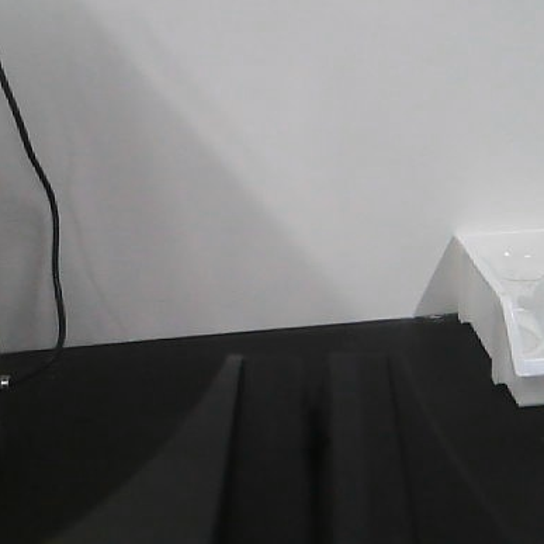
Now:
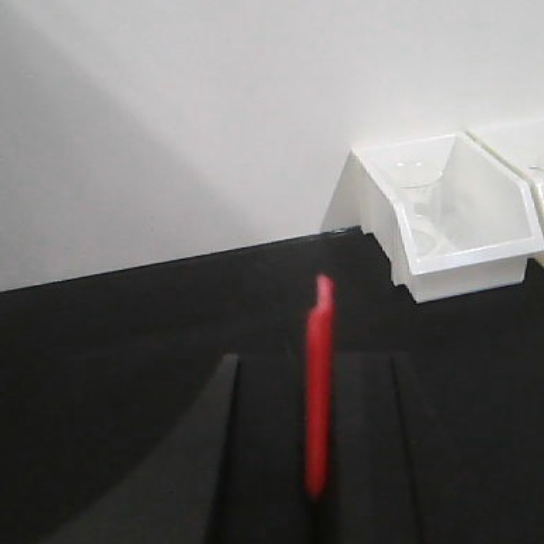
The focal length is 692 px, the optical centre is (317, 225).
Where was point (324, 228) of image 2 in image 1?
[418, 312]
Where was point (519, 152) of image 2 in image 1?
out of view
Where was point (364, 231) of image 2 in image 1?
[462, 320]
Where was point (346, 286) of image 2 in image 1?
[441, 378]
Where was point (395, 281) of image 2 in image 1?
[495, 380]
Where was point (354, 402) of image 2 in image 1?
on the gripper
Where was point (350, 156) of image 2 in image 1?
[453, 241]
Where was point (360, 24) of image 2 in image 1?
[476, 110]
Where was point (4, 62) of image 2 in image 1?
[128, 125]
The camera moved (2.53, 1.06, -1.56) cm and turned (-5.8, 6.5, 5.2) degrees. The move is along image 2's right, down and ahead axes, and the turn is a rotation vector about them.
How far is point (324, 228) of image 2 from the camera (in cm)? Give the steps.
In image 1: (418, 312)
Lens distortion: small
With the camera's turn undone = (418, 312) rotated by (5.8, -6.5, -5.2) degrees = (343, 235)
Shift in x = 343 - 324 = 19 px
Pixels from centre = 343 - 317 = 26 px
Depth = (focal length · move right - pixels from centre · move ahead) / shift = (692 · 2.53 - 26 · (-1.56)) / 19 = (1750.76 - (-40.56)) / 19 = 1791.32 / 19 = 94.3 cm
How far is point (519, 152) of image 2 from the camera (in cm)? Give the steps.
In image 1: out of view, so can't triangulate
Depth by eye ≈ 94.8 cm
